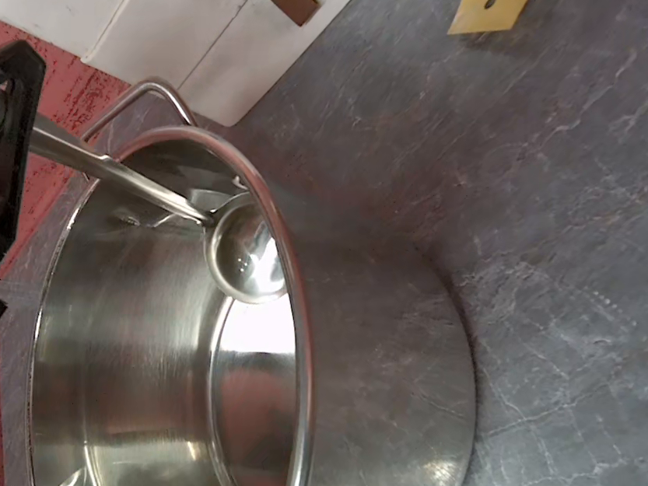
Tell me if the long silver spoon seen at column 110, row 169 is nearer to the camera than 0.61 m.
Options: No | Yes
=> Yes
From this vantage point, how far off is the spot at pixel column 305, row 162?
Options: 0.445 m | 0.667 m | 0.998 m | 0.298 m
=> 0.445 m
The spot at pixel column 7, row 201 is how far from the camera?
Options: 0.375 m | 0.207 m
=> 0.207 m
